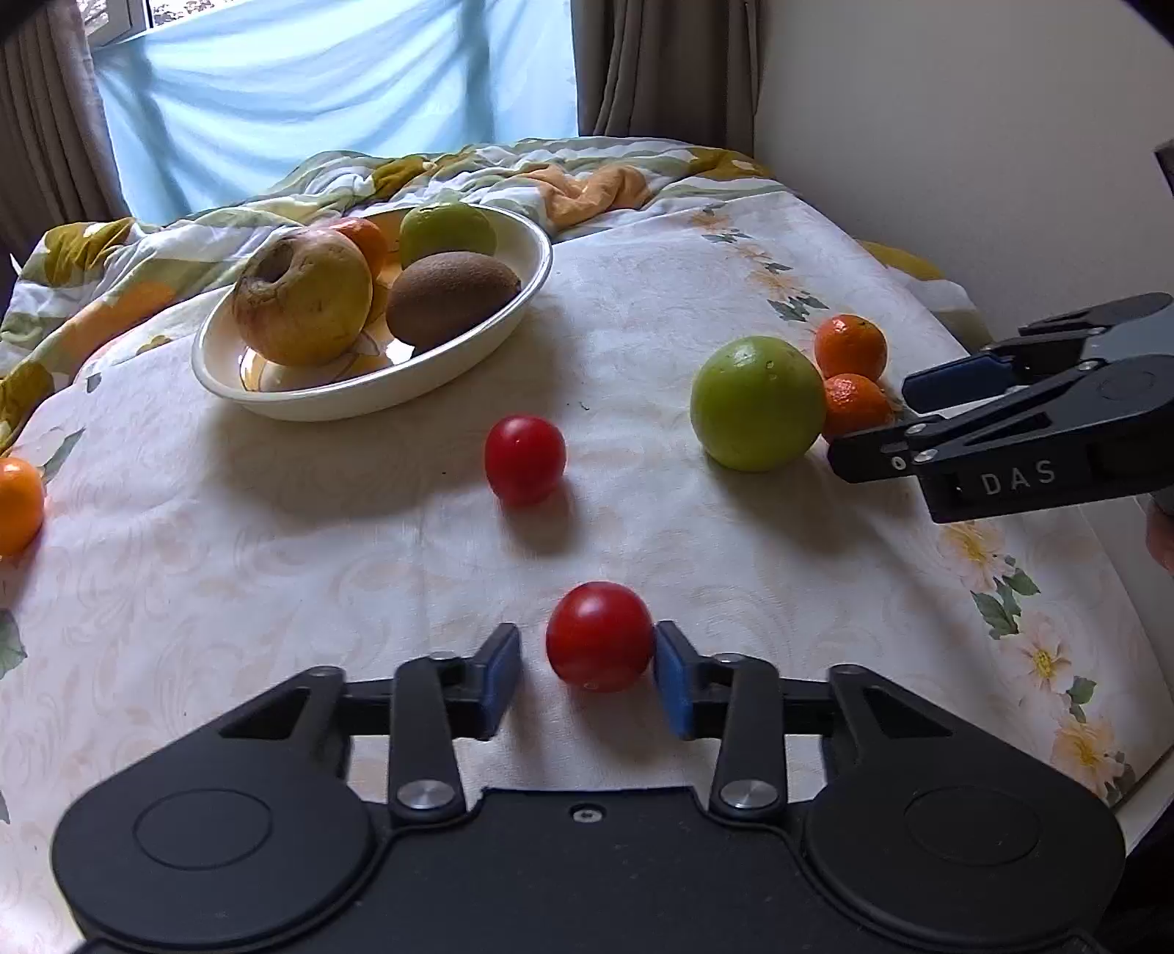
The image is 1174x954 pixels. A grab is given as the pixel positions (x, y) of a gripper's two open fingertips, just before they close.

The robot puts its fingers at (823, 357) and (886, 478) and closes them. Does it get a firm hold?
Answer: No

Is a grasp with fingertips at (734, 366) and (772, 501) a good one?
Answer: Yes

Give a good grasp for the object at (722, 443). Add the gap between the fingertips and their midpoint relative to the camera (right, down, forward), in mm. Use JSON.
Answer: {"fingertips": [[655, 385], [854, 469]], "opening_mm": 84, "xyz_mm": [63, -33, 199]}

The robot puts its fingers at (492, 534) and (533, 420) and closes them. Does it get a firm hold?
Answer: Yes

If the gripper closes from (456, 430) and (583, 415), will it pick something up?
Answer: No

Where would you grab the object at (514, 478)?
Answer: [[458, 484], [597, 462]]

